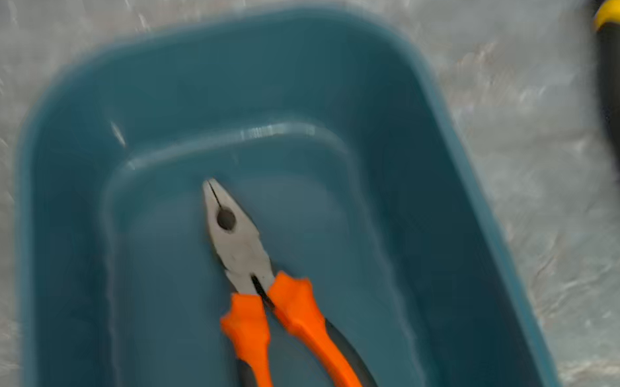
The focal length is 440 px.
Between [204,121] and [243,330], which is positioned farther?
[204,121]

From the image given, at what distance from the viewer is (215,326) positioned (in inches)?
7.92

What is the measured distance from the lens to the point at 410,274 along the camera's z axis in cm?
21.4

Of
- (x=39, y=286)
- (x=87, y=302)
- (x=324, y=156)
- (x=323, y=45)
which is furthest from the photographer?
(x=324, y=156)

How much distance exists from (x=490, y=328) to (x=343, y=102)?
0.115 meters

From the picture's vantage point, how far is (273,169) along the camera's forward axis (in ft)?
0.785

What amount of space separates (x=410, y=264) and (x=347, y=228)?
3.4 centimetres

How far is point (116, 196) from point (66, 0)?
0.143 metres

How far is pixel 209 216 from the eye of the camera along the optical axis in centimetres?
20.9

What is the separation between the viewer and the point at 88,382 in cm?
16.3

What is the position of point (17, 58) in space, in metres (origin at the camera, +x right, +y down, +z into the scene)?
(-0.181, -0.080, 0.258)

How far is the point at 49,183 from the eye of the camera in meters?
0.174

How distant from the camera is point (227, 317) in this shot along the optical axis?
0.191 metres

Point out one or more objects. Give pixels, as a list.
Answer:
- storage box [59, 355]

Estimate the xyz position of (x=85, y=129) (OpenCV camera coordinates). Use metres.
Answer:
(-0.105, -0.029, 0.198)

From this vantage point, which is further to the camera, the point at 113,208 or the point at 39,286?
the point at 113,208

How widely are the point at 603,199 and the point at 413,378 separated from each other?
0.130 m

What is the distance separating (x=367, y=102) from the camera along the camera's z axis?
224mm
